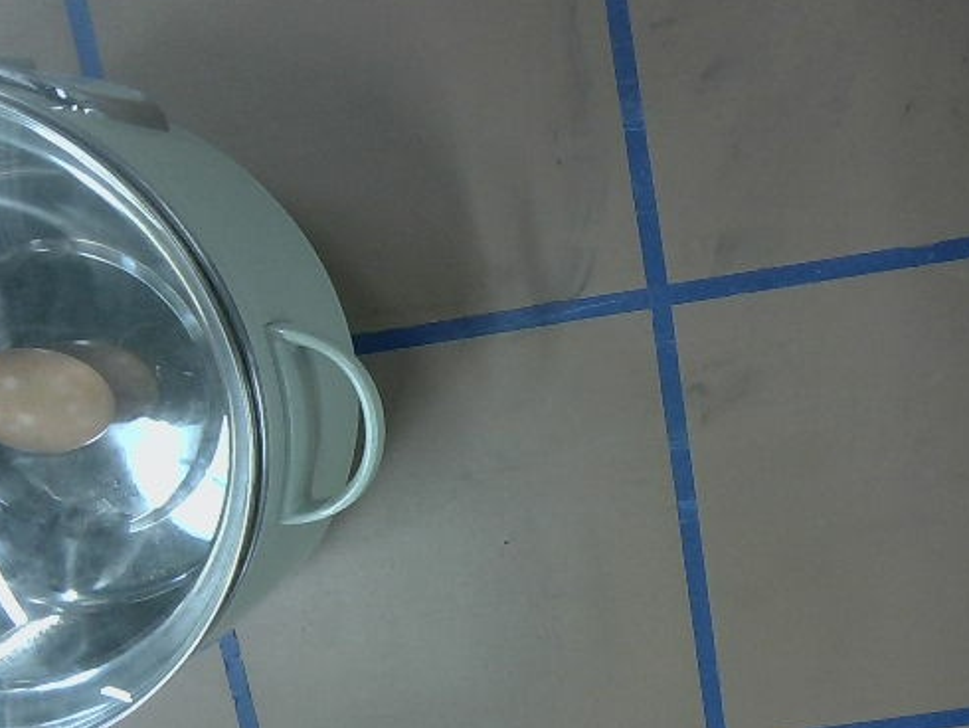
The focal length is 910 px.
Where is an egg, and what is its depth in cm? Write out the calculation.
Position in the image: (32, 398)
Opposite edges: (37, 349), (37, 452)
Apparent size = 452 − 349 = 103 px
Physical size ≈ 4.3 cm
Distance = focal length × physical size / apparent size = 910 × 4.3 / 103 = 38.0 cm
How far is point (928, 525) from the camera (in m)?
0.45
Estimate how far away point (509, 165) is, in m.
0.42
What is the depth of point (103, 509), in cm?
38.8
